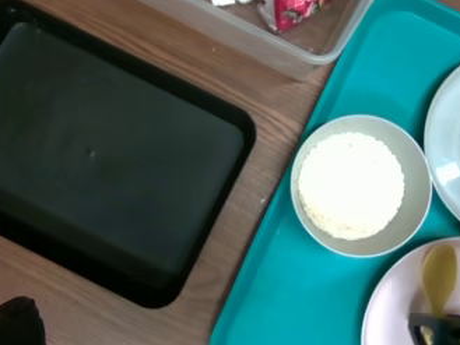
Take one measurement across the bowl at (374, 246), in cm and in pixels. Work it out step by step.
Real size ≈ 12.3 cm
Edge pixels: (361, 115), (361, 256)
Size in pixels = 256 - 115 = 141 px
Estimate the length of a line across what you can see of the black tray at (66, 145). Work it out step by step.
Real size ≈ 19.8 cm
Edge pixels: (24, 246), (121, 52)
Size in pixels = √((121 - 24)² + (246 - 52)²) = 217 px
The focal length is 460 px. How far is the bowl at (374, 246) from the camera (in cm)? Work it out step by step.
Distance from the camera = focal length × real size / size in pixels = 460 × 12.3 / 141 = 40.1 cm
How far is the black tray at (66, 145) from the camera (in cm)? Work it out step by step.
Distance from the camera = focal length × real size / size in pixels = 460 × 19.8 / 217 = 42.0 cm
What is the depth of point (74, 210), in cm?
41.6
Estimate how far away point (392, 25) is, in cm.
44.5
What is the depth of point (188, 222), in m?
0.42
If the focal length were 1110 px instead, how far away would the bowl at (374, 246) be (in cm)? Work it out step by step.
Distance from the camera = focal length × real size / size in pixels = 1110 × 12.3 / 141 = 96.8 cm
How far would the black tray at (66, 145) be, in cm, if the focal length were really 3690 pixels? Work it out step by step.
Distance from the camera = focal length × real size / size in pixels = 3690 × 19.8 / 217 = 336.7 cm
